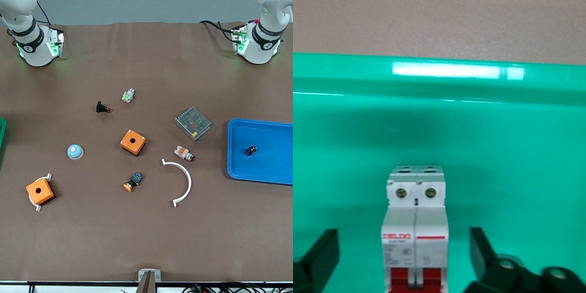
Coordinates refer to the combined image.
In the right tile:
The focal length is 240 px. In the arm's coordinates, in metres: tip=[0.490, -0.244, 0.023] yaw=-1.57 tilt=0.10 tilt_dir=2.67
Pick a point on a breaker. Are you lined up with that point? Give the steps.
Breaker: at (415, 238)
Where the gripper would land: (404, 233)
Offset right in the picture ≈ 0.010 m
Offset up in the picture ≈ 0.020 m (as if seen from straight overhead; perspective puts the point's pixel below the landing spot)
Picture right, in the arm's axes = (cos(yaw), sin(yaw)) = (cos(-1.57), sin(-1.57)) = (0.001, -1.000)
Picture up, in the arm's axes = (-sin(yaw), cos(yaw)) = (1.000, 0.001)
Move = offset right · picture right + offset up · picture up = 0.010 · (0.001, -1.000) + 0.020 · (1.000, 0.001) = (0.020, -0.010) m
Target = tip + move = (0.490, -0.244) + (0.020, -0.010) = (0.510, -0.254) m
Distance to move = √(0.020² + (-0.010)²) = 0.022 m
Lined up (within 0.02 m)? 0.022 ≥ 0.02, so no
